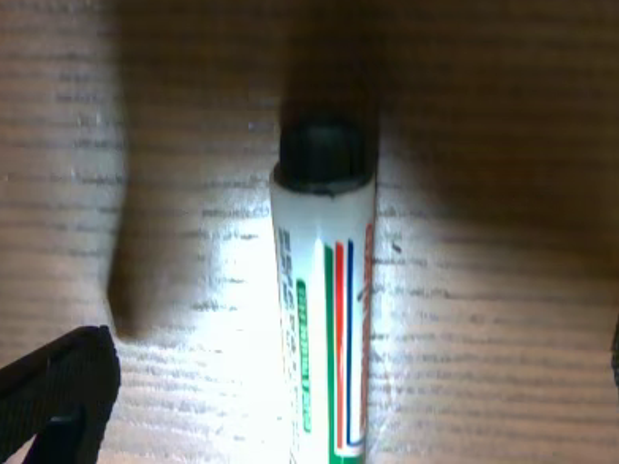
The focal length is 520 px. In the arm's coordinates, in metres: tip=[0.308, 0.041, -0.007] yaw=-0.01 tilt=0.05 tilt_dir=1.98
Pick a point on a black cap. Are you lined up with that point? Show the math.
Black cap: pixel (323, 168)
Spot straight below the gripper: (344, 365)
Error right in the image: about -0.002 m
Error up in the image: about 0.040 m
Image right, in the arm's axes = (cos(yaw), sin(yaw)) = (cos(-0.01), sin(-0.01)) = (1.000, -0.010)
Image up, in the arm's axes = (-sin(yaw), cos(yaw)) = (0.010, 1.000)
Move = error right * image right + error up * image up = -0.002 * (1.000, -0.010) + 0.040 * (0.010, 1.000) = (-0.002, 0.040) m
New position = tip + move = (0.308, 0.041) + (-0.002, 0.040) = (0.306, 0.081) m
Length of the move = sqrt((-0.002)^2 + 0.040^2) = 0.040 m
Lined up (within 0.02 m)? 0.040 >= 0.02, so no
